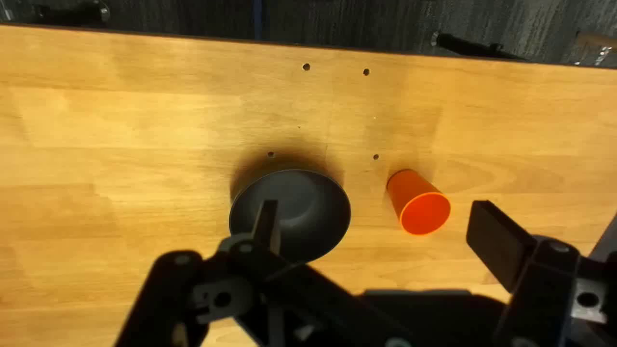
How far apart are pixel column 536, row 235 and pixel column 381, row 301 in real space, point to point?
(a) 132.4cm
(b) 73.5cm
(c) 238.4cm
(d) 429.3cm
(b) 73.5cm
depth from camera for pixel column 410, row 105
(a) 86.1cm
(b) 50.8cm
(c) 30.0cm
(b) 50.8cm
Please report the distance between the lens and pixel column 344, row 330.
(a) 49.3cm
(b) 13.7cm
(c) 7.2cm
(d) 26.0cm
(c) 7.2cm
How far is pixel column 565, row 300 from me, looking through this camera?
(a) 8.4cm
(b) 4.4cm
(a) 8.4cm
